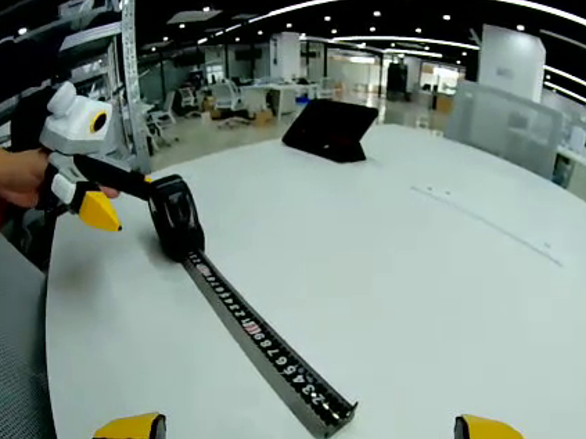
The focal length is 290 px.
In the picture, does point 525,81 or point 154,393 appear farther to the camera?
point 525,81

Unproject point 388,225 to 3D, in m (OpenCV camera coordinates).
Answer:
(0.123, 0.005, 0.366)

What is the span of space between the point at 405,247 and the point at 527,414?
226 mm

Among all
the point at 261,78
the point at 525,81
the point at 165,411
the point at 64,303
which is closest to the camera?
the point at 165,411

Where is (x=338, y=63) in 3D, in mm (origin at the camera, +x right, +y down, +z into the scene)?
(849, -3207, 5292)

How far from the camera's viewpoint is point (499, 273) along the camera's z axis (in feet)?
0.91

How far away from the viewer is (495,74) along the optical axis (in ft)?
13.20

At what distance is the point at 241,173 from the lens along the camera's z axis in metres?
0.54

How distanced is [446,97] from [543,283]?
5887 mm

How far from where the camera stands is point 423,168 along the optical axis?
57.3 cm

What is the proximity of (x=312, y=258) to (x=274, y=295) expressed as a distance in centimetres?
6.7

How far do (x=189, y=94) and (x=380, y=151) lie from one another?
5246mm

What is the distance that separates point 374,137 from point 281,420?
2.520ft

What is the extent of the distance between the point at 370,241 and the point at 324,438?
23.1 centimetres

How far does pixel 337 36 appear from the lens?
527.2 cm

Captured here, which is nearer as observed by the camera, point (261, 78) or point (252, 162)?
point (252, 162)

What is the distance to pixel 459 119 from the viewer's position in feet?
3.36

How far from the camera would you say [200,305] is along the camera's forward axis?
9.86 inches

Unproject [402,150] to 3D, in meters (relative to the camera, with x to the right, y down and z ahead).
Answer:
(0.267, -0.181, 0.686)

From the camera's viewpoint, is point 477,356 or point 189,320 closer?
point 477,356

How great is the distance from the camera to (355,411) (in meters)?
0.15

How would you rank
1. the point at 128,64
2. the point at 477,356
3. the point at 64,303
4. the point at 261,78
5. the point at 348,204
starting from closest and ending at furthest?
the point at 477,356
the point at 64,303
the point at 348,204
the point at 128,64
the point at 261,78

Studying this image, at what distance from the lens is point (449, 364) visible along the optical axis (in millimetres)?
184
